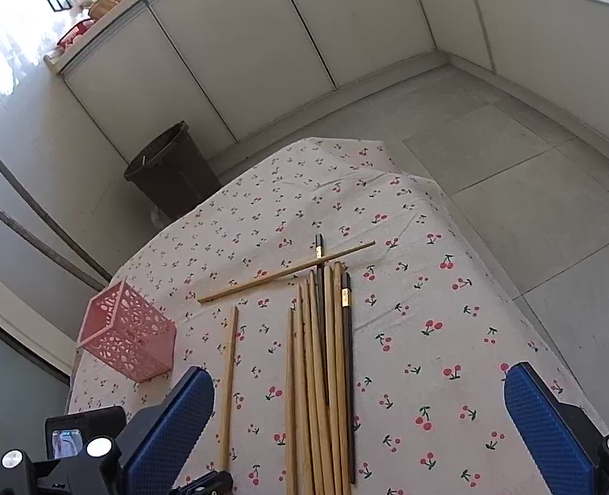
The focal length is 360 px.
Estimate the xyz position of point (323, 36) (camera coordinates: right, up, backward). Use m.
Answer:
(0.041, 0.713, -1.080)

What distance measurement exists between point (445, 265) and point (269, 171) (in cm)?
36.0

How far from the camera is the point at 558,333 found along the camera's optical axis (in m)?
0.434

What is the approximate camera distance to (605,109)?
0.472m

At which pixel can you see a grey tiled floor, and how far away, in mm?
(571, 233), 524 mm

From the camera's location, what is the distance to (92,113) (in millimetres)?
1104

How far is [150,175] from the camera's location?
39.85 inches

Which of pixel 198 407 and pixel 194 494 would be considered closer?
pixel 198 407

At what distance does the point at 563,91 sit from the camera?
0.581m

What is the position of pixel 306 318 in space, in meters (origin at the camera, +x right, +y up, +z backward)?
(0.001, -0.068, -0.346)

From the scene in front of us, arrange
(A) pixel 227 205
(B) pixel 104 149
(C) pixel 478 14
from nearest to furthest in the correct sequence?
(A) pixel 227 205
(C) pixel 478 14
(B) pixel 104 149

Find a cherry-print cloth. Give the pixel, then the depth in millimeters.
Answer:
(425, 351), 264 millimeters

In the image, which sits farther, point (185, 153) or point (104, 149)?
point (104, 149)

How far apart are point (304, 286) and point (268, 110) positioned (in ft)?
3.336

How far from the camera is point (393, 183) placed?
428 mm

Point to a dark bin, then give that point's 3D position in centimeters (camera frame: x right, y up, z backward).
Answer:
[171, 171], at (-40.4, 22.9, -102.7)

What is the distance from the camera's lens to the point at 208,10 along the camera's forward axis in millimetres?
963

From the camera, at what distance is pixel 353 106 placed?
1.267 meters

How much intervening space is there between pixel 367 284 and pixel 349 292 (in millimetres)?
19

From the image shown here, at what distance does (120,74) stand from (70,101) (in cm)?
20.9
